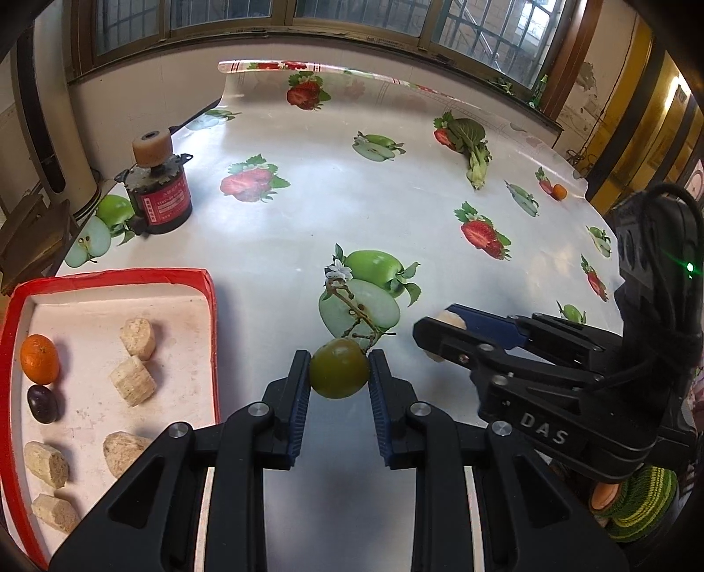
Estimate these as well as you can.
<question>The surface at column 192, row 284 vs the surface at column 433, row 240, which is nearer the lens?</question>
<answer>The surface at column 192, row 284</answer>
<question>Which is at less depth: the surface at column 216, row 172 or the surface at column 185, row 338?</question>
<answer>The surface at column 185, row 338</answer>
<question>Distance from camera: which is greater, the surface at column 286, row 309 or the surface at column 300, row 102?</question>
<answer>The surface at column 300, row 102</answer>
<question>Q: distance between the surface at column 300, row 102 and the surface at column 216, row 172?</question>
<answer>Approximately 23.1 cm</answer>
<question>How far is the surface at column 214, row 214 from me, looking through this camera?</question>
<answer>Approximately 23.2 cm</answer>
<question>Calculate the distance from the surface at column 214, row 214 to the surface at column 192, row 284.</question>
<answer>Approximately 9.5 cm</answer>
